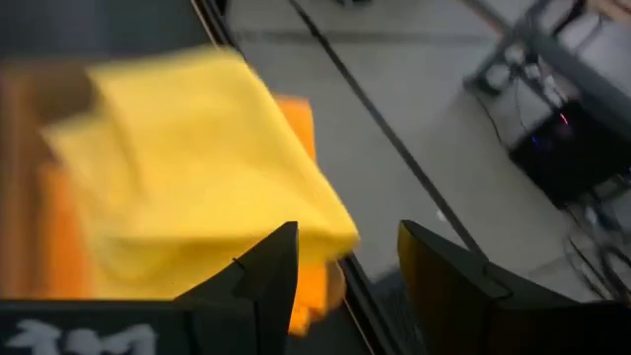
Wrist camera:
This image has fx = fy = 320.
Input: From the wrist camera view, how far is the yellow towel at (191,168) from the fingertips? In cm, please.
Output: 14.2 centimeters
